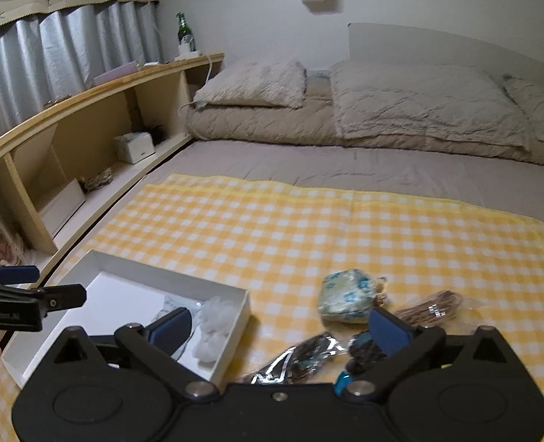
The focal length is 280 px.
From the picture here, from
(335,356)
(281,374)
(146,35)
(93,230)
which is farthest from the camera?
(146,35)

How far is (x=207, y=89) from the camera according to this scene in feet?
2.841

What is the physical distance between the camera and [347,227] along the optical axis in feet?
1.583

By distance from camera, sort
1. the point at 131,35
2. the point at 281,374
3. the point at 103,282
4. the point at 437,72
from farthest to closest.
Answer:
1. the point at 131,35
2. the point at 437,72
3. the point at 103,282
4. the point at 281,374

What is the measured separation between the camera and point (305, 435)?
3.9 cm

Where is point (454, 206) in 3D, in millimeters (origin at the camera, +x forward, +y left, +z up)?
(479, -376, 38)

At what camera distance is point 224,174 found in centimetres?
69.8

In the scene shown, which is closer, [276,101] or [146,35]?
[276,101]

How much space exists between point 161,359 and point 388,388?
5.9cm

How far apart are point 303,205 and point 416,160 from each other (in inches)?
14.95

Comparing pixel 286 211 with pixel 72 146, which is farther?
pixel 72 146

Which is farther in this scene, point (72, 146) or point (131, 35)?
point (131, 35)

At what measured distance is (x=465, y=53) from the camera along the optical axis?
30.14 inches

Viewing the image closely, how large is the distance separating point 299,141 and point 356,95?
23.9 centimetres

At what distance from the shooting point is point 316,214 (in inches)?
20.55

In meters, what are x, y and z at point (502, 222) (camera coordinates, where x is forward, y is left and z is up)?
(0.412, -0.463, 0.007)

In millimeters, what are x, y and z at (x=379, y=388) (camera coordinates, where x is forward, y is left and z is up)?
(51, -25, -38)

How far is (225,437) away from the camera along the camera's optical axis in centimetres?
3.9

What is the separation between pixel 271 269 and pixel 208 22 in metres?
1.175

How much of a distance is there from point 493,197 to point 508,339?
0.391m

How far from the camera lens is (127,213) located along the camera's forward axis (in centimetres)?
58.3

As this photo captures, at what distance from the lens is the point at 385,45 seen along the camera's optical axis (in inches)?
34.54

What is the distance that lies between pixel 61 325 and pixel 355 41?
1265 mm
